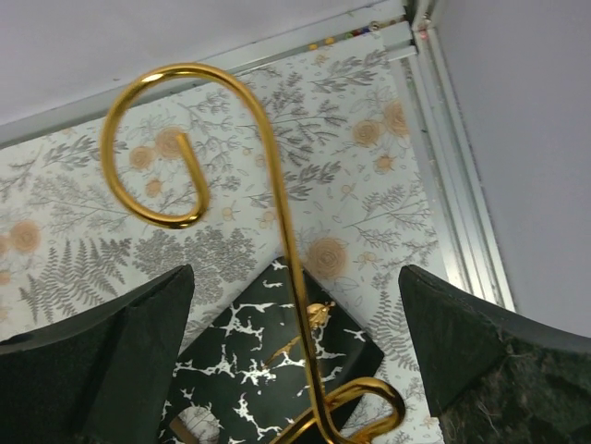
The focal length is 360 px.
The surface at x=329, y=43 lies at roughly 40.2 cm from the camera.
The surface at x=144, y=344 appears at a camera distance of 10.2 cm.
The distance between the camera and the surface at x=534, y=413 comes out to 6.6 cm.
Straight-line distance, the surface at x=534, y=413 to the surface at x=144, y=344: 9.5 cm.
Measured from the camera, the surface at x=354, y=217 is 39.0 cm away.
